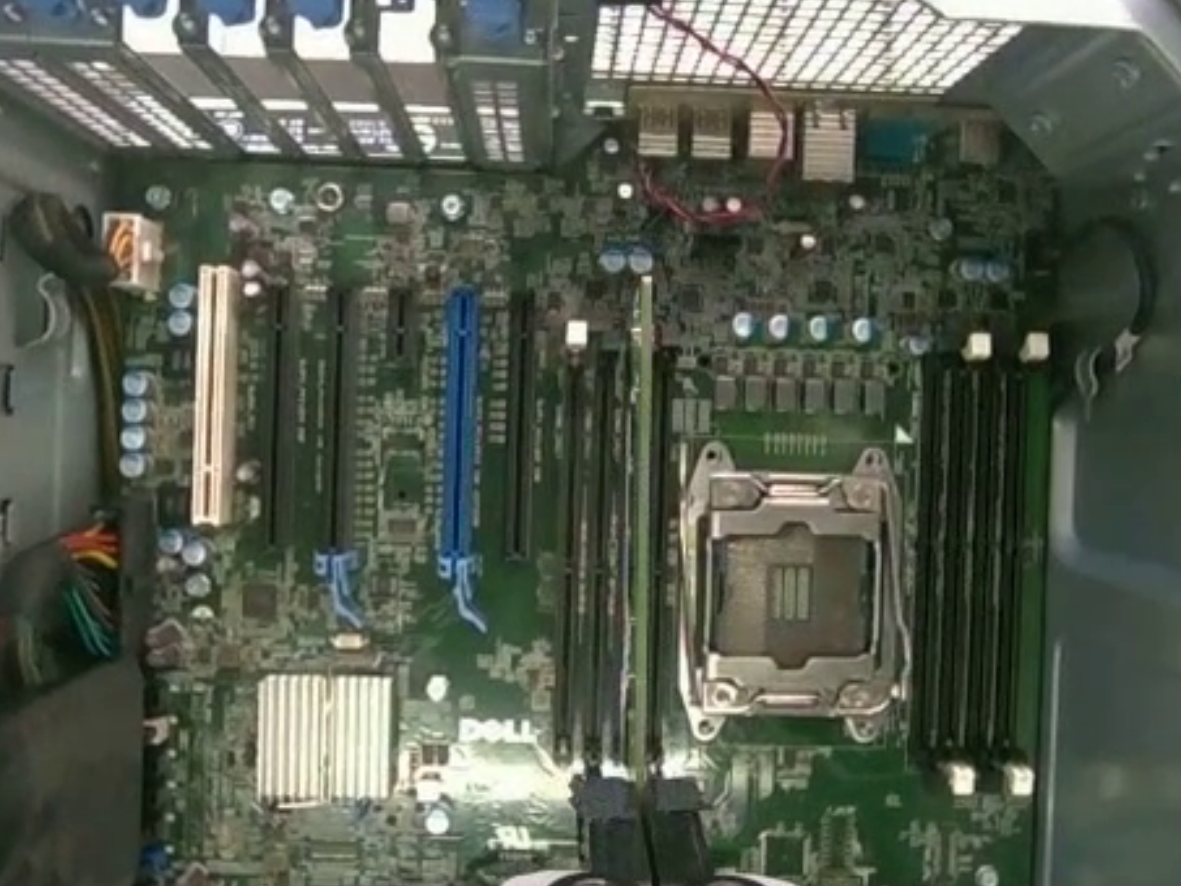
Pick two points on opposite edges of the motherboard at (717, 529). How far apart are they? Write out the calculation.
Actual span ≈ 30.7 cm
Endpoints: (159, 562), (1044, 510)
Span in pixels = √((1044 − 159)² + (562 − 510)²) = 887 px
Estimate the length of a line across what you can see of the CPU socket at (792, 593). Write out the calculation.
Actual span ≈ 8.3 cm
Endpoints: (792, 475), (792, 715)
Span in pixels = 715 − 475 = 240 px
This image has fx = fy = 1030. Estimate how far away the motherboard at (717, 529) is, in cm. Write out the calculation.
Depth = focal length × actual span ÷ span in pixels = 1030 × 30.7 ÷ 887 = 35.6 cm
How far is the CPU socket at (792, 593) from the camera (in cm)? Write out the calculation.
Depth = focal length × actual span ÷ span in pixels = 1030 × 8.3 ÷ 240 = 35.6 cm
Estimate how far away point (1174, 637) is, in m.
0.293
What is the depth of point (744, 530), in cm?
35.4
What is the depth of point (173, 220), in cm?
35.3
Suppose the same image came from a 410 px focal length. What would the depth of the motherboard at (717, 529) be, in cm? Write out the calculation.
Depth = focal length × actual span ÷ span in pixels = 410 × 30.7 ÷ 887 = 14.2 cm
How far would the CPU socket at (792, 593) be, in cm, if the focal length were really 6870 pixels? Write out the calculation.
Depth = focal length × actual span ÷ span in pixels = 6870 × 8.3 ÷ 240 = 237.6 cm
